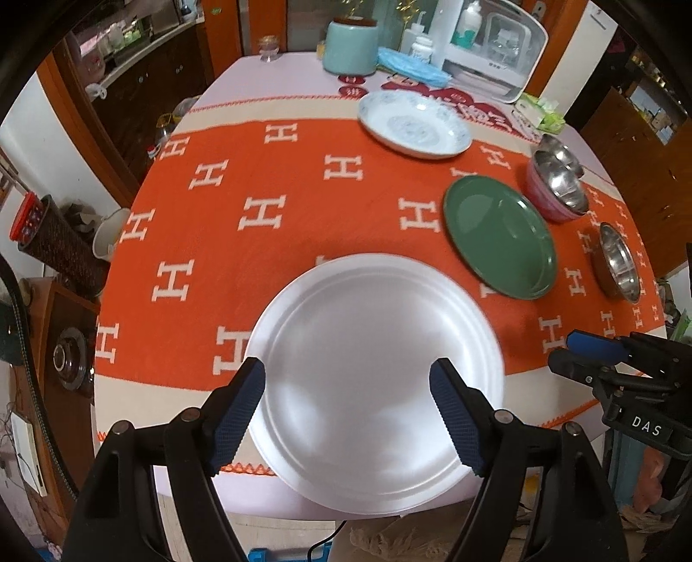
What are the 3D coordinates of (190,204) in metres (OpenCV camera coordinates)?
(-0.183, -0.106, 0.265)

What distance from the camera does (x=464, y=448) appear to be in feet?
0.236

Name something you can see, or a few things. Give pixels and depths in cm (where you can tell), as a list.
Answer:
- blue-patterned white plate (413, 125): 34.4 cm
- teal jar (350, 45)
- blue cloth (410, 65)
- white appliance (492, 56)
- green plate (499, 235): 28.4 cm
- large white plate (372, 367): 21.7 cm

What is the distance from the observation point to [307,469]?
0.568 feet

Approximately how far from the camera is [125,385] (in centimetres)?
18.7

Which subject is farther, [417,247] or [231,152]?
[231,152]

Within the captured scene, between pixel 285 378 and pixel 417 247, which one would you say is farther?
pixel 417 247

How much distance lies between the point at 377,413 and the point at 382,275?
120 millimetres

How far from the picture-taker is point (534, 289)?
253 millimetres

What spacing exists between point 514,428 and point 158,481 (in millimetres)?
285

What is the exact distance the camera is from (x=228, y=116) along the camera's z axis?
0.333m

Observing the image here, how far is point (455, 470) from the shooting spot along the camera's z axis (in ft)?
0.575

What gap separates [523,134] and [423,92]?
0.815 feet

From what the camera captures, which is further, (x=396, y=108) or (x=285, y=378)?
(x=396, y=108)

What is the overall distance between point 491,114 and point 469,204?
0.362 m

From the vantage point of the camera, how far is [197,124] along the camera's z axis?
0.324 metres

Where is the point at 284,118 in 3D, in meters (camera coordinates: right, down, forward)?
(-0.091, -0.266, 0.334)

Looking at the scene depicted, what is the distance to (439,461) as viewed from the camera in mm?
187
